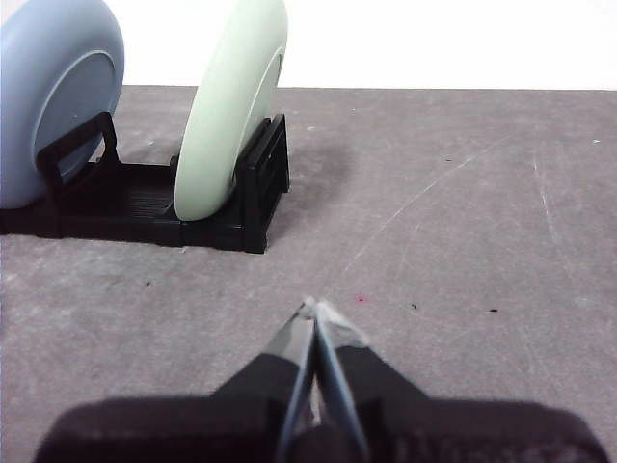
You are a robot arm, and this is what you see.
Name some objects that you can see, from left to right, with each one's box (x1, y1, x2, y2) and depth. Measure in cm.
- light blue plate: [0, 0, 124, 208], 31.4 cm
- light green plate: [174, 0, 287, 221], 27.4 cm

